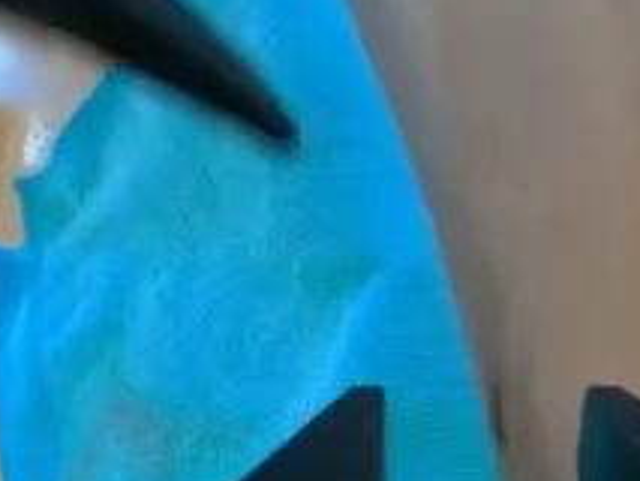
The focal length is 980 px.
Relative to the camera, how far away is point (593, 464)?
9.8cm

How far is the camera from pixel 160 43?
160 millimetres

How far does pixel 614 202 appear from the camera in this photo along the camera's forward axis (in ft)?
0.541

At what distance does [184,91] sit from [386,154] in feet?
0.154

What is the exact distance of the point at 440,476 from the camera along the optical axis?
159 millimetres

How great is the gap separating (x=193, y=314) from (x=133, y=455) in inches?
1.47

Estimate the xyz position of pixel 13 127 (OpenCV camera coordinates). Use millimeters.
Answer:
(-128, -47, 422)

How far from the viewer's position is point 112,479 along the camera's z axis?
24.0 centimetres

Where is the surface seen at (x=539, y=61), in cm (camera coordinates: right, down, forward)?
(4.4, -3.5, 19.1)

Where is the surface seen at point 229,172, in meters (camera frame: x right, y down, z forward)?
(-0.021, -0.016, 0.241)

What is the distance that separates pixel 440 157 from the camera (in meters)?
0.204

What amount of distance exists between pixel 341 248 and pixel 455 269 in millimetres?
24

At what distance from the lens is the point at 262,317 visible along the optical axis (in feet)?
0.701

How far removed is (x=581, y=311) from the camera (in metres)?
0.163

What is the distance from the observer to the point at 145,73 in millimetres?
164

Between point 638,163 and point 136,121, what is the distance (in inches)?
6.37
